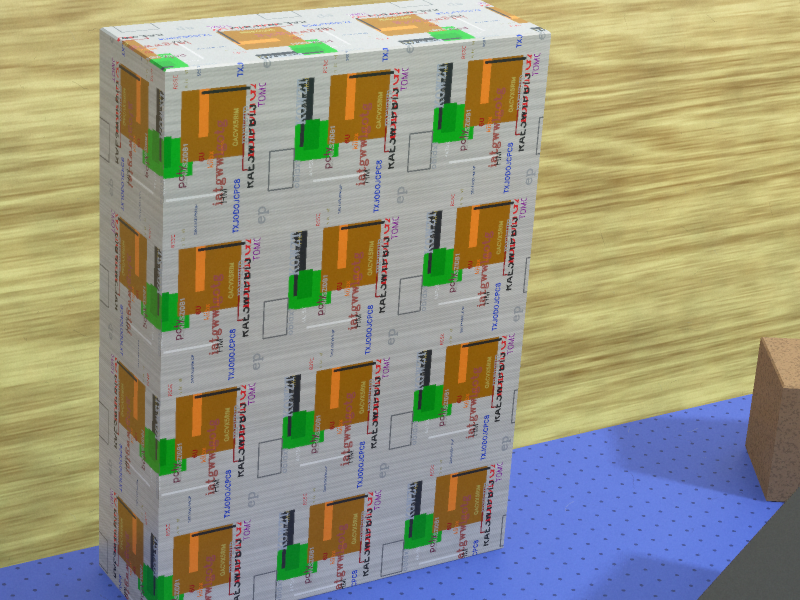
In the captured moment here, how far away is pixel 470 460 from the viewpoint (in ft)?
2.67

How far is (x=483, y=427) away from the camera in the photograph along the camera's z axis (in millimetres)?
809

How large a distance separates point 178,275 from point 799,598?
248mm

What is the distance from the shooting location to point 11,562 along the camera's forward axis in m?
1.18

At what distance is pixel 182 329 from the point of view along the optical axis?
0.72 metres

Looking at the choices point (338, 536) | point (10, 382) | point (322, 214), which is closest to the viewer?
point (322, 214)

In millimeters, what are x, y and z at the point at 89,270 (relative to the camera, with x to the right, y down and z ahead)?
(-179, -17, 1135)

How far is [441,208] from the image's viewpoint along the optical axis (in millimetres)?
757

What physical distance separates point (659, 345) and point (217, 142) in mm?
754

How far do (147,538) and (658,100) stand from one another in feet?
2.17

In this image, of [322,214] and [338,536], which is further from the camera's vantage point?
[338,536]

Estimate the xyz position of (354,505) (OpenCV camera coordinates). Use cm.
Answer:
(-1.8, 8.3, 78.9)

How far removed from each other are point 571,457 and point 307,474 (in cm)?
19.3

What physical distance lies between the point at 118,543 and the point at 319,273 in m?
0.14

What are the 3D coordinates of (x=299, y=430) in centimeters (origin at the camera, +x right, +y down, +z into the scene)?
(-3.9, 5.1, 76.1)

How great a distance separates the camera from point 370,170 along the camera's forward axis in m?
0.73

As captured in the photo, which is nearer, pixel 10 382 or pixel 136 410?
pixel 136 410

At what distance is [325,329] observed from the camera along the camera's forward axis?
0.75 m

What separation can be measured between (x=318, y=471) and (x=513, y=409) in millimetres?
92

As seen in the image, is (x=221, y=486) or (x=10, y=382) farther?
(x=10, y=382)

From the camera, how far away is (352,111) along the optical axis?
71.9 cm

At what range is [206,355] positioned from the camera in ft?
2.38

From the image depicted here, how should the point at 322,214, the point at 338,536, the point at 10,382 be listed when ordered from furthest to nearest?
the point at 10,382, the point at 338,536, the point at 322,214
